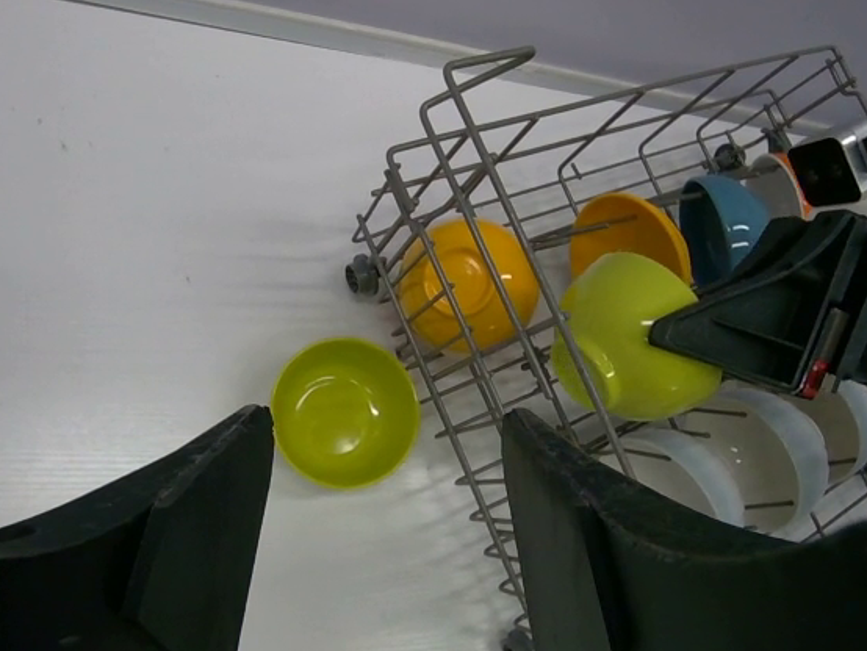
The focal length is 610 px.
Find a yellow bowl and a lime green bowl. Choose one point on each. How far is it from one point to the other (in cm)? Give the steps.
Yellow bowl: at (647, 384), depth ≈ 35.1 cm
Lime green bowl: at (343, 407), depth ≈ 49.0 cm
Difference in the image plane ≈ 19.2 cm
Depth difference = 49.0 - 35.1 = 13.9 cm
Straight-line distance = sqrt(difference in the image plane^2 + depth difference^2) = sqrt(19.2^2 + 13.9^2) = 23.7 cm
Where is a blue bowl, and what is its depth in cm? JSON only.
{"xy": [723, 219], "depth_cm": 49.9}
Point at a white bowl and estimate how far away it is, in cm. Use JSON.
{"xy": [772, 446], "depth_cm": 45.8}
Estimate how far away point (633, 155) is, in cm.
66.5
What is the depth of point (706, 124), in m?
0.701
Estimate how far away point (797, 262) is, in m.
0.323
